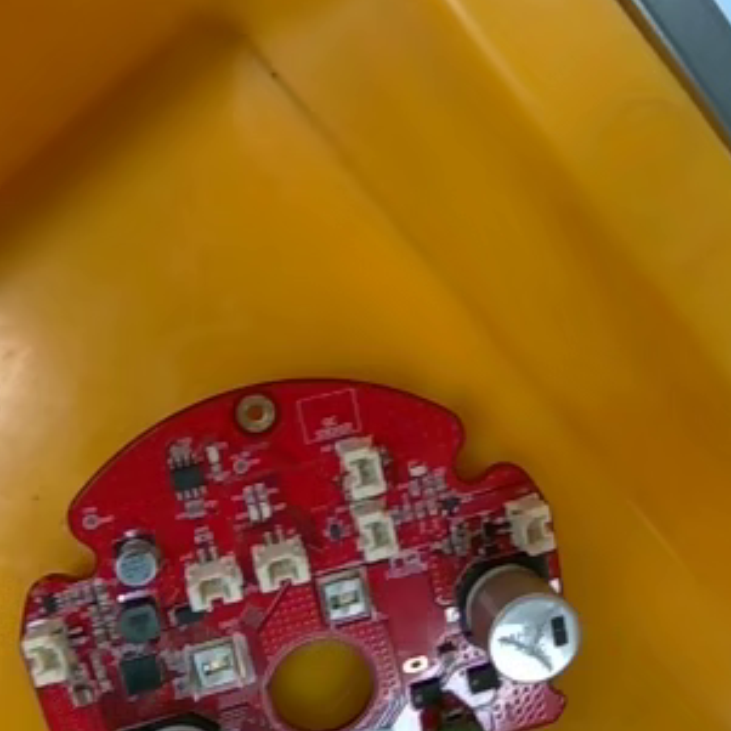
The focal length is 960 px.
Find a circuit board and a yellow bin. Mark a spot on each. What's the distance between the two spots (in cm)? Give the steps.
Circuit board: at (207, 552), depth ~ 15.6 cm
Yellow bin: at (112, 81), depth ~ 15.4 cm
Gap in the image plane ~ 7.8 cm
Depth gap = 15.6 - 15.4 = 0.2 cm
Total distance = sqrt(gap in the image plane**2 + depth gap**2) = sqrt(7.8**2 + 0.2**2) = 7.8 cm
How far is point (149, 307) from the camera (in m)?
0.162
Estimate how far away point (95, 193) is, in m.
0.159
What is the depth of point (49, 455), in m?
0.161
